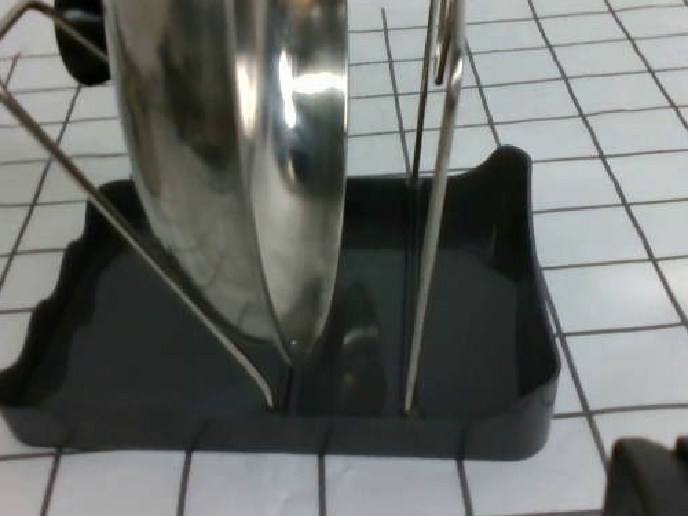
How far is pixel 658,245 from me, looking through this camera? 39 cm
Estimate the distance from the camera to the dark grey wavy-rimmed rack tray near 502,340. 34 cm
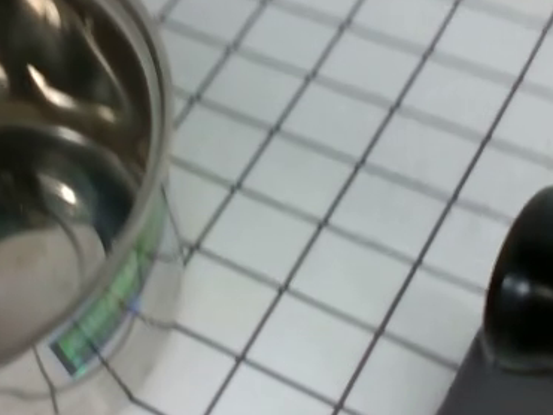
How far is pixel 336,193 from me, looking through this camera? 44 cm
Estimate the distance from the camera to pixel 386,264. 42 cm
